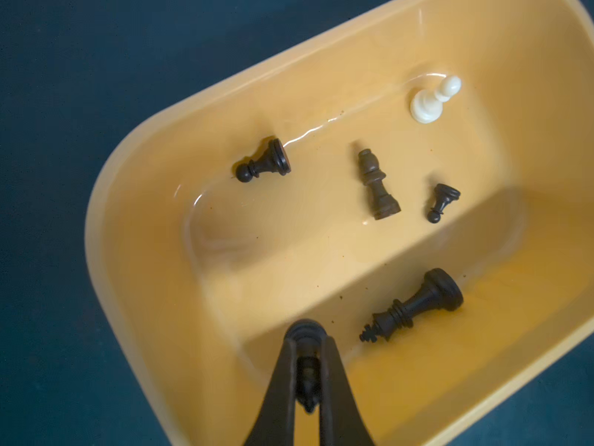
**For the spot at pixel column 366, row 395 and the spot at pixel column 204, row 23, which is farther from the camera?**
spot at pixel column 204, row 23

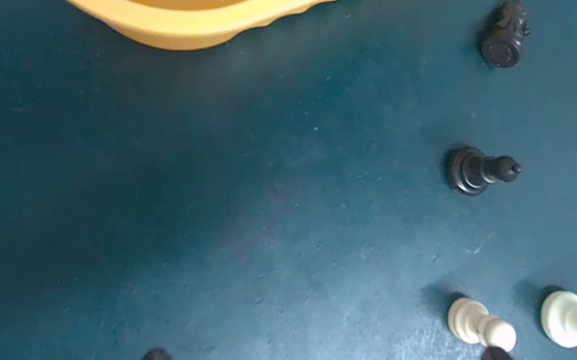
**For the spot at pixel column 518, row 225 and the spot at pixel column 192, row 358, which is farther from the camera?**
spot at pixel column 518, row 225

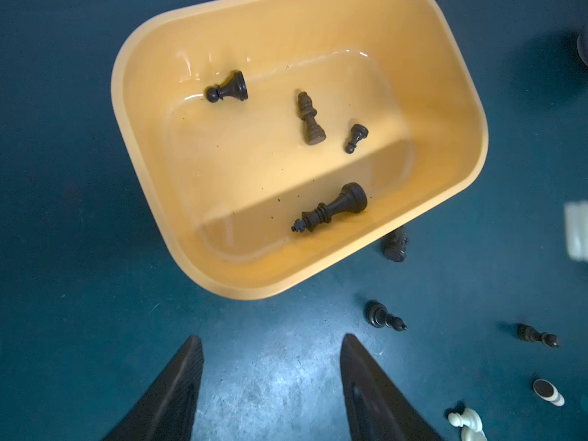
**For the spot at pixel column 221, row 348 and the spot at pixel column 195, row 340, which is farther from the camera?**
spot at pixel column 221, row 348

